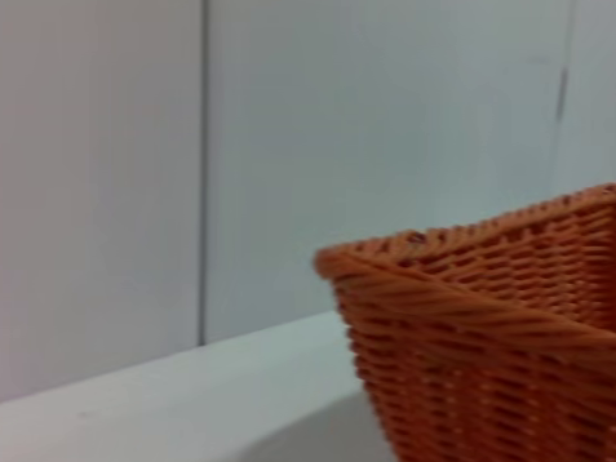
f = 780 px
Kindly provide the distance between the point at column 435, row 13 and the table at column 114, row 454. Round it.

My estimate is 35 cm.

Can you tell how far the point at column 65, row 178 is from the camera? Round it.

The point at column 65, row 178 sits about 37 cm away.

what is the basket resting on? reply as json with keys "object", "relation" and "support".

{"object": "basket", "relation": "on", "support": "white surface"}

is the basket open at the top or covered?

it's open at the top, with no lid on it.

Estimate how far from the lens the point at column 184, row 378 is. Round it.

The point at column 184, row 378 sits about 42 cm away.

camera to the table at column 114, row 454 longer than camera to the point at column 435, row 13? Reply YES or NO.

NO

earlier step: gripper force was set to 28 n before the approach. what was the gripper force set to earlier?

it was set to 28 n.

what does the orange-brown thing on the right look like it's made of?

woven wicker or something like it

